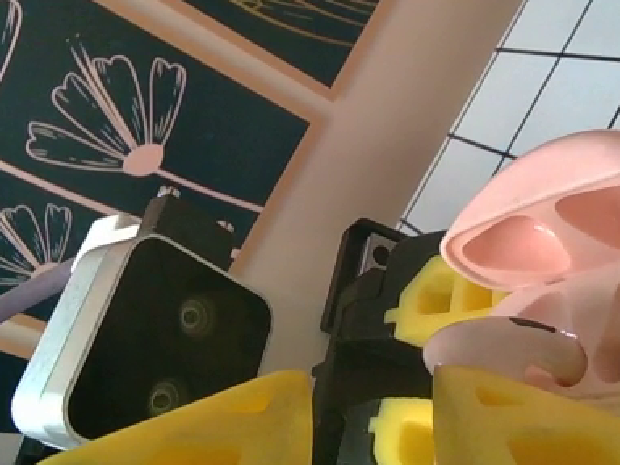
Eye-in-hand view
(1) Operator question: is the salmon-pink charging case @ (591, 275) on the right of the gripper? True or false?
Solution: true
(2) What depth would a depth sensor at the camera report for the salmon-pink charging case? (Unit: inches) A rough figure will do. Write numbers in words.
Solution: four inches
